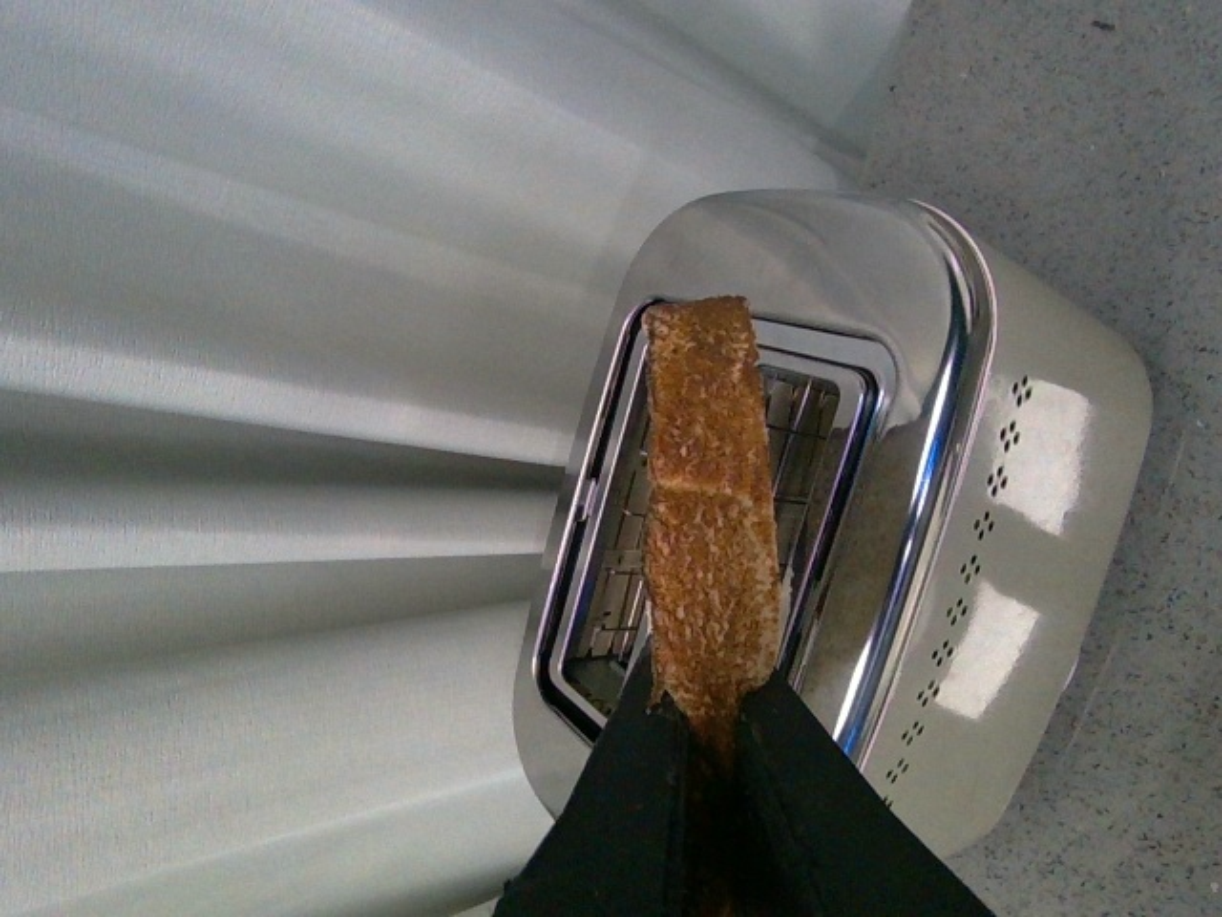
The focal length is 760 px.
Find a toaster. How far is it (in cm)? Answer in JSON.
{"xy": [957, 415], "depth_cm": 19.9}
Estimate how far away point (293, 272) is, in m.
0.326
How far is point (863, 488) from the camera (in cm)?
21.1
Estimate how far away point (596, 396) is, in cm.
30.7
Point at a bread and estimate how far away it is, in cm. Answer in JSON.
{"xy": [711, 533], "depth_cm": 8.2}
